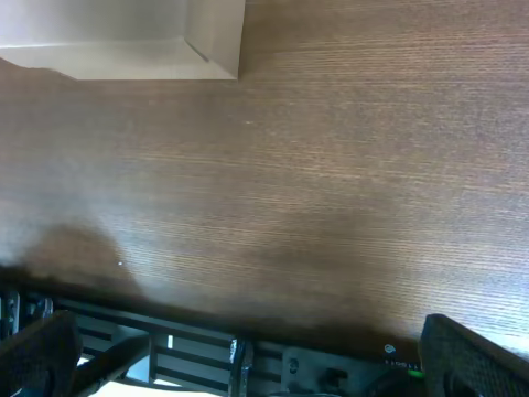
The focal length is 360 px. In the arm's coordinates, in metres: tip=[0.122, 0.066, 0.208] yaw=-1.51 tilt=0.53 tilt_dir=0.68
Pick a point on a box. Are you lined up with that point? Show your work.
Box: at (111, 33)
Spot straight below the gripper: (336, 237)
Offset right in the image ≈ -0.147 m
Offset up in the image ≈ 0.150 m
Image right, in the arm's axes = (cos(yaw), sin(yaw)) = (cos(-1.51), sin(-1.51)) = (0.061, -0.998)
Image up, in the arm's axes = (-sin(yaw), cos(yaw)) = (0.998, 0.061)
Move = offset right · image right + offset up · image up = -0.147 · (0.061, -0.998) + 0.150 · (0.998, 0.061) = (0.141, 0.156) m
Goal = tip + move = (0.122, 0.066) + (0.141, 0.156) = (0.263, 0.222) m
Distance to move = √(0.141² + 0.156²) = 0.210 m
Lined up (within 0.02 m)? 0.210 ≥ 0.02, so no
